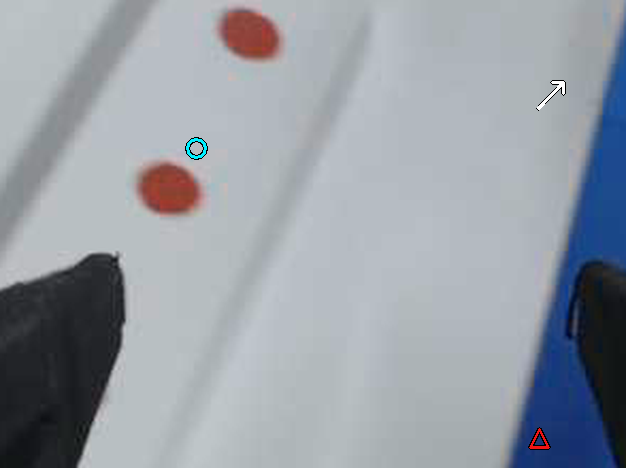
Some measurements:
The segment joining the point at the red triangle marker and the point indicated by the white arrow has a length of 131 millimeters.
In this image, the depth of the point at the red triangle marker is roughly 381 millimeters.
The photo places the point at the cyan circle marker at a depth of 371 millimeters.
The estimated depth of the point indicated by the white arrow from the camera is 452 millimeters.
